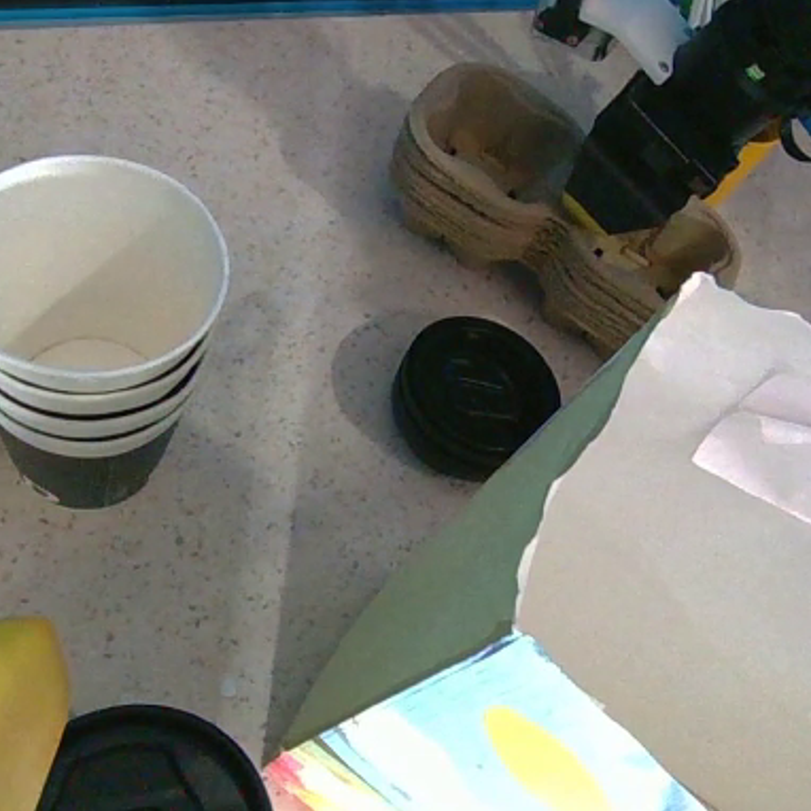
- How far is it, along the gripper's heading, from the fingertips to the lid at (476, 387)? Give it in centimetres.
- 33.8 centimetres along the approach axis.
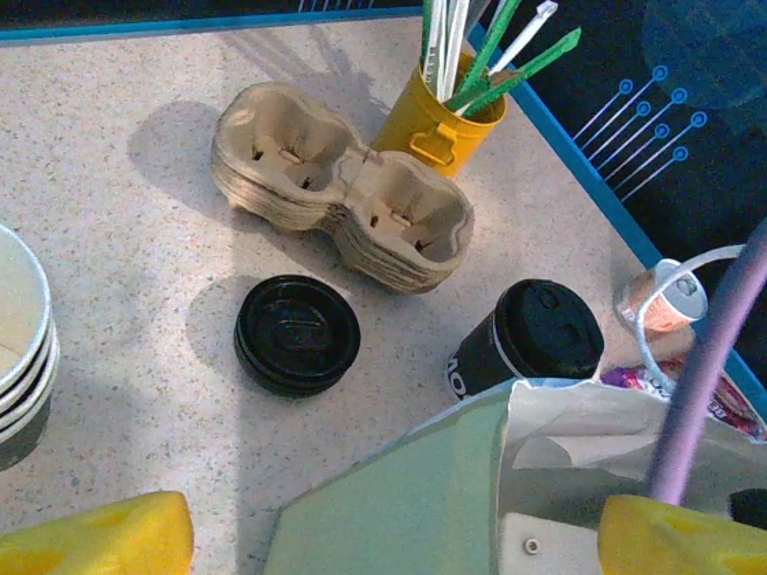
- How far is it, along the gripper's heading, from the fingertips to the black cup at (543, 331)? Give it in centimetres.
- 26.5 centimetres along the approach axis.
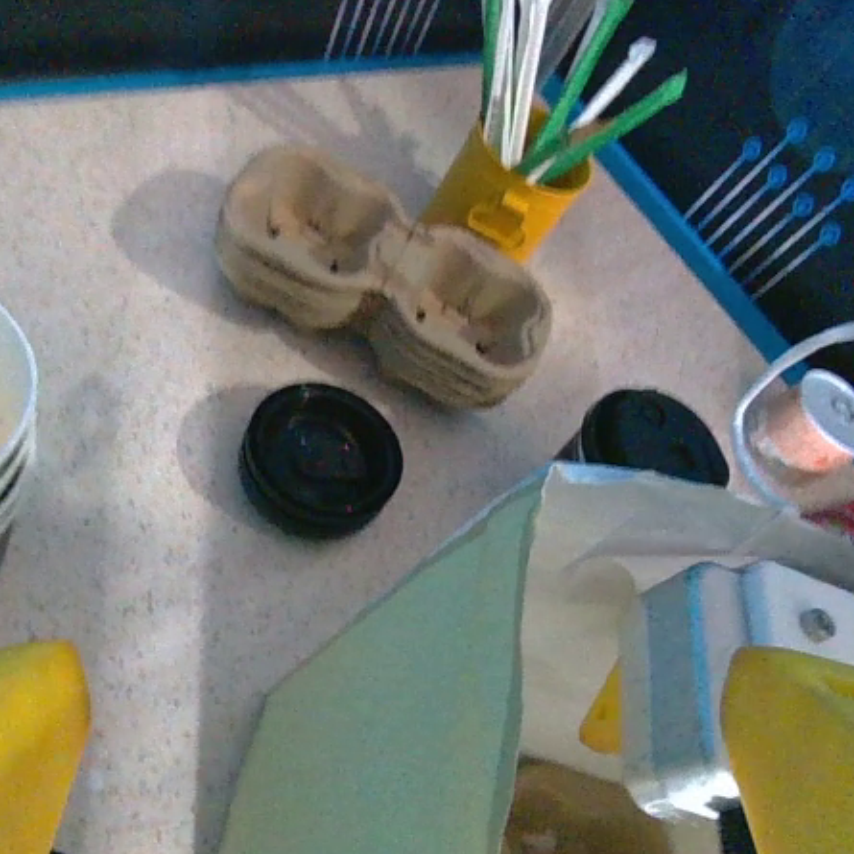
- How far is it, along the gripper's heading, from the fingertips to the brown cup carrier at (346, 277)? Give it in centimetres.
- 35.7 centimetres along the approach axis.
